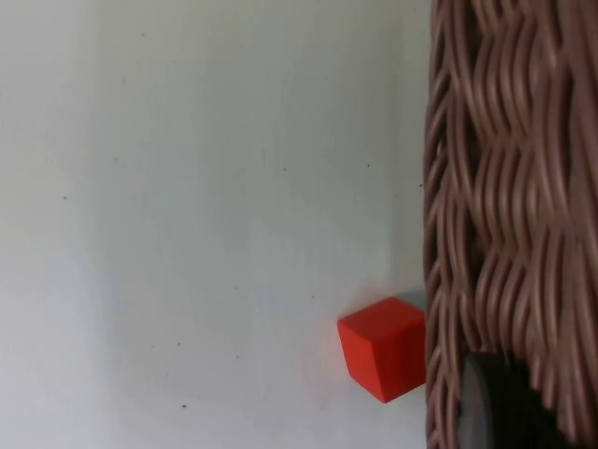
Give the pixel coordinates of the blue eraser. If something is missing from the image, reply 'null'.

null

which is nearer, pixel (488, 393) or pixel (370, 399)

pixel (488, 393)

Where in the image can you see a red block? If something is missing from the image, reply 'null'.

(385, 347)

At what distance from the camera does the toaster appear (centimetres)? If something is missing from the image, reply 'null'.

null

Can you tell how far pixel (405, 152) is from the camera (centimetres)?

25.0 cm

